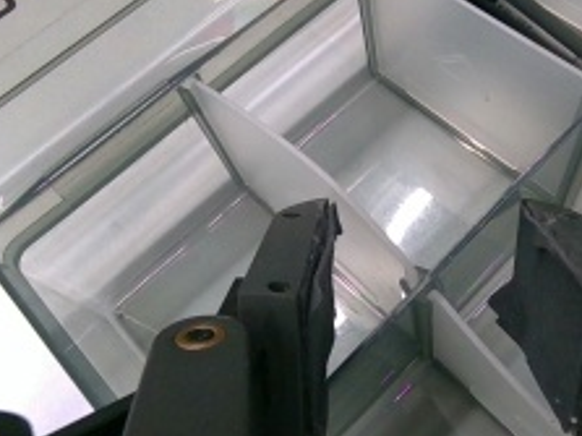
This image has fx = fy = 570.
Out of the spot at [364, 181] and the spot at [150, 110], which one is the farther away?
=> The spot at [364, 181].
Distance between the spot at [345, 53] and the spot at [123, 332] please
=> 0.096 m.
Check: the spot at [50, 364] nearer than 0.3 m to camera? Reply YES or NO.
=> YES.
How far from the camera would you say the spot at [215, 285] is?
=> 0.142 m.
